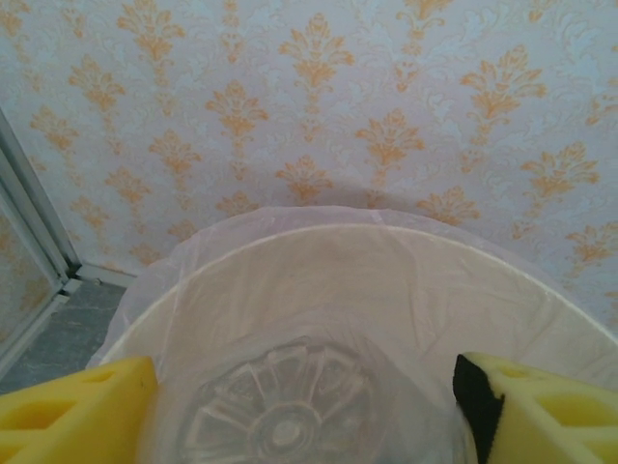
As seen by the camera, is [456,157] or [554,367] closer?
[554,367]

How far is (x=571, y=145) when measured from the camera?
0.977 ft

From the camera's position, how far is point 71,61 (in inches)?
13.91

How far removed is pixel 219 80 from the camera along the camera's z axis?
332 mm

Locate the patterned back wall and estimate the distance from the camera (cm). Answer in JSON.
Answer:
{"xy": [318, 116], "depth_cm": 33.3}

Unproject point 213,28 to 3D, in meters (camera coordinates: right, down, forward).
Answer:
(-0.073, -0.164, 0.303)

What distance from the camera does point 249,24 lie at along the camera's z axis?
29.4cm

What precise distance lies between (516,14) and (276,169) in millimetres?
230

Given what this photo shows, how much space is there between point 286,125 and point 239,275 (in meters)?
0.180

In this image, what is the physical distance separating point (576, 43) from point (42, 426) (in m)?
0.337

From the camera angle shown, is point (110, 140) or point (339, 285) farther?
point (110, 140)

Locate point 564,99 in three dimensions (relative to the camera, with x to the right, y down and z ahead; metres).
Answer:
(0.192, -0.098, 0.277)

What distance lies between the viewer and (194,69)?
331 millimetres

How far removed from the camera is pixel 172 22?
1.008 ft

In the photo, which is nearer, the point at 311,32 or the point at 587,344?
the point at 587,344

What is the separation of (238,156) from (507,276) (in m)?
0.269

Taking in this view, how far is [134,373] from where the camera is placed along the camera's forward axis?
0.082 m

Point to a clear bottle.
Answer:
(280, 406)

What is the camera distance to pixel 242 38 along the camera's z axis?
303 mm
